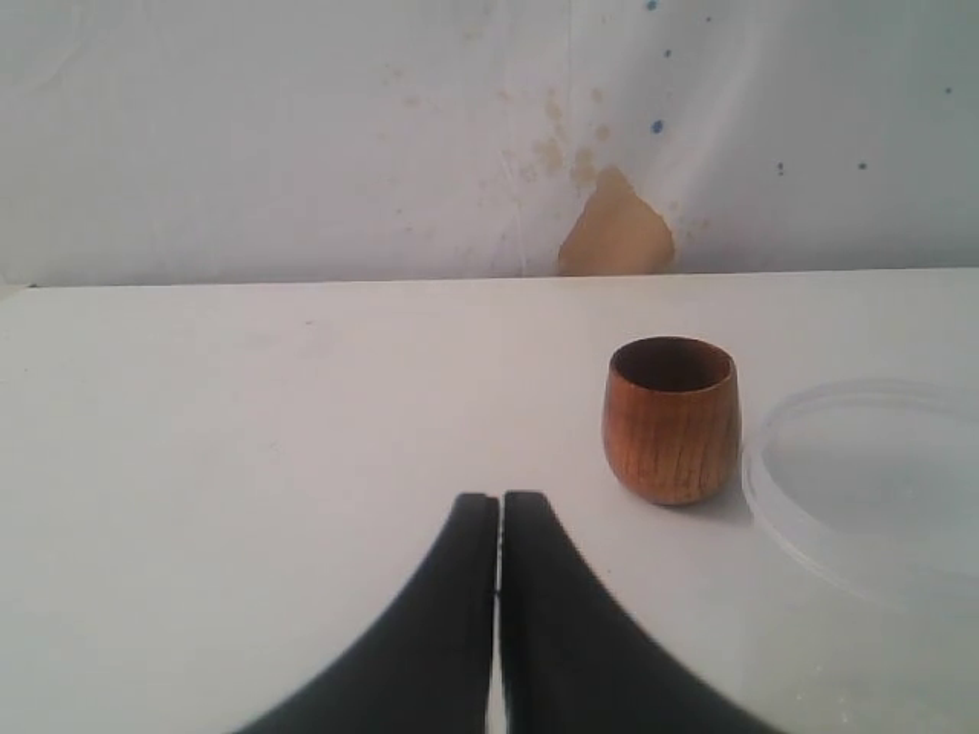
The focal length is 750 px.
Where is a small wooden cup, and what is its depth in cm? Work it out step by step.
Position in the image: (670, 419)
Edge pixels: (671, 337), (671, 503)
Apparent size = 503 - 337 = 166 px
Real size ≈ 9.4 cm
Distance from the camera = focal length × real size / apparent size = 750 × 9.4 / 166 = 42.5 cm
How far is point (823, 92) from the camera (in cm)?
66.5
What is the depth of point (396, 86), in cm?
69.5
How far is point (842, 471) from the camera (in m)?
0.440
